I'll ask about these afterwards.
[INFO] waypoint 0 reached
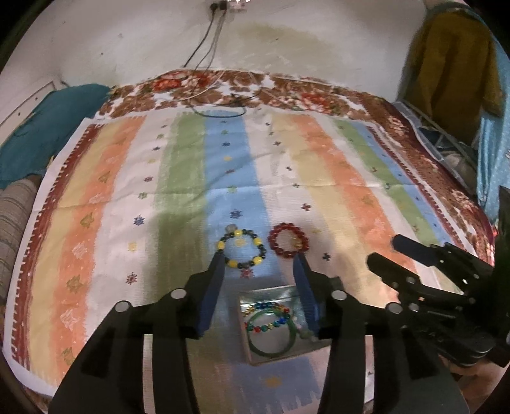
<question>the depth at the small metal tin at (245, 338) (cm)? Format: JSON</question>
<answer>{"value_cm": 18.1}</answer>
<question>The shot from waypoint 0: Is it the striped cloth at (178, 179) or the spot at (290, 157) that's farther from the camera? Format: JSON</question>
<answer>{"value": "spot at (290, 157)"}</answer>
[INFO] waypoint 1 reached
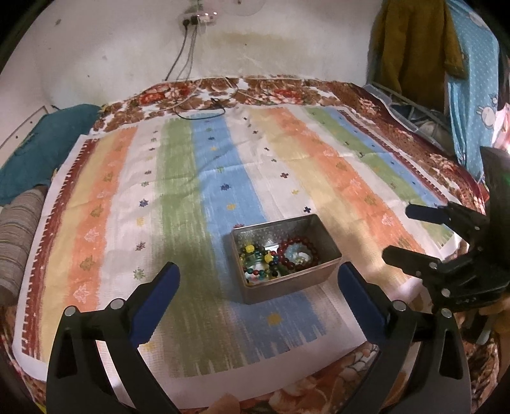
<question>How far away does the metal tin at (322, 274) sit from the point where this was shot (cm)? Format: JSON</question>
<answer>{"value_cm": 26.1}</answer>
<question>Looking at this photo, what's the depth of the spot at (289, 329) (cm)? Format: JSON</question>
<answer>{"value_cm": 23.0}</answer>
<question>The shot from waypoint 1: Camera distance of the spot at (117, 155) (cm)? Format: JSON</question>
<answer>{"value_cm": 49.0}</answer>
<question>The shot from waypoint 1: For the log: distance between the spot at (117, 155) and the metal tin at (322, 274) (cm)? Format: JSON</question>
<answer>{"value_cm": 64.4}</answer>
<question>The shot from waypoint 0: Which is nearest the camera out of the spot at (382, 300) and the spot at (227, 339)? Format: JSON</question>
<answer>{"value": "spot at (227, 339)"}</answer>
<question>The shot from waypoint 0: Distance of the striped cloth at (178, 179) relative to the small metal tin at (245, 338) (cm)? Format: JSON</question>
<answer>{"value_cm": 34.0}</answer>
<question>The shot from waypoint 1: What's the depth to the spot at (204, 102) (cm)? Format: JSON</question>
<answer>{"value_cm": 76.4}</answer>
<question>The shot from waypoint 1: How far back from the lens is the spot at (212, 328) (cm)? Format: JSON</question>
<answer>{"value_cm": 22.5}</answer>
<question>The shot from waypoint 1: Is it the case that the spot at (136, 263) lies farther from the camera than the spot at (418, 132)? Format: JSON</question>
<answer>{"value": false}</answer>
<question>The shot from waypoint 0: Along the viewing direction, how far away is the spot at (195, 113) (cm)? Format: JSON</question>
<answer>{"value_cm": 59.2}</answer>
